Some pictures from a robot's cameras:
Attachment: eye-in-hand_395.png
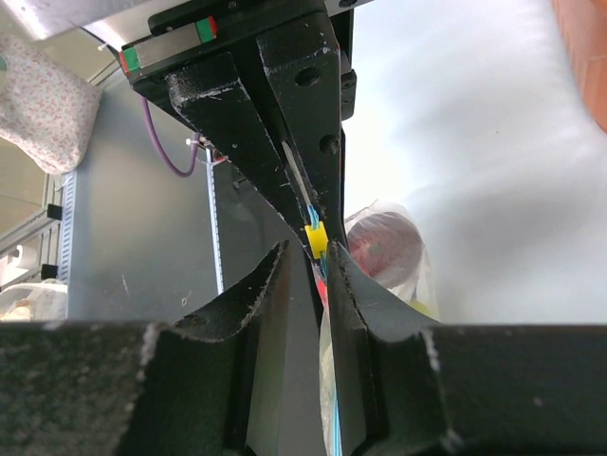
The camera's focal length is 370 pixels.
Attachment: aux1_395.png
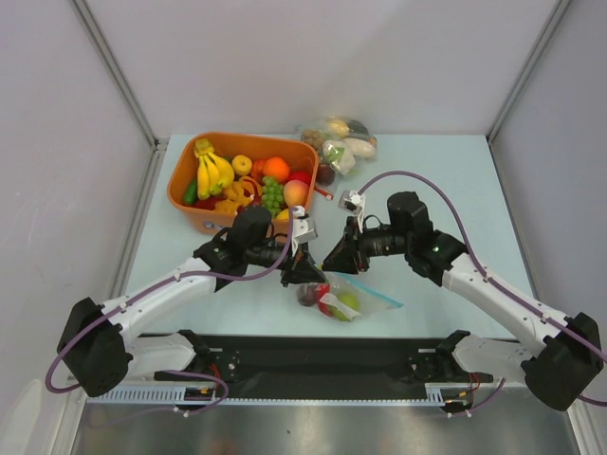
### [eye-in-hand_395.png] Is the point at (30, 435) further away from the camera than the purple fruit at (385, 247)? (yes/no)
No.

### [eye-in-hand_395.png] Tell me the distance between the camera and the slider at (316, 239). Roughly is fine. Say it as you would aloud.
Fifteen centimetres.

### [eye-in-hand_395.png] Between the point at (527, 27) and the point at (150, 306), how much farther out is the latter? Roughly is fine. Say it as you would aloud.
Twenty-four centimetres.

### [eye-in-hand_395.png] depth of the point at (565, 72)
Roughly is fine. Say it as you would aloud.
Thirty centimetres.

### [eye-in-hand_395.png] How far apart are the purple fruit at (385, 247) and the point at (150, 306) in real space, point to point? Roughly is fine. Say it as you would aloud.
Forty-six centimetres.

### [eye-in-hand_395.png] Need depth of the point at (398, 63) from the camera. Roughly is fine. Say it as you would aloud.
Forty centimetres.

